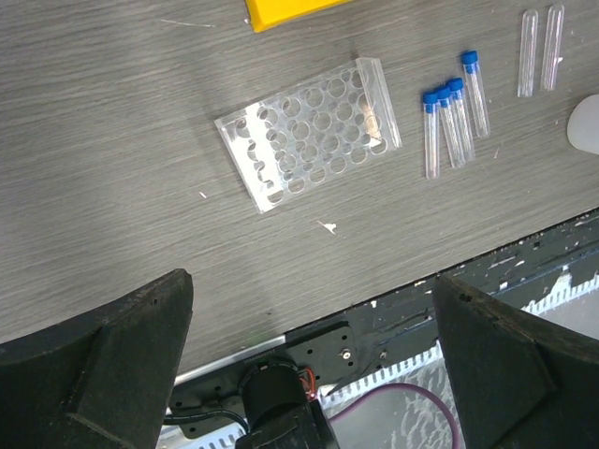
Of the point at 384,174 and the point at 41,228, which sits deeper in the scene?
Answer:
The point at 384,174
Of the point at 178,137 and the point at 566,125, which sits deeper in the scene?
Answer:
The point at 566,125
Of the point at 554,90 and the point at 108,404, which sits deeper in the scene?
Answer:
The point at 554,90
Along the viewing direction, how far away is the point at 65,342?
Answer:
Approx. 81 millimeters
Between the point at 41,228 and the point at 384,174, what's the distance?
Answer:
Approx. 290 millimeters
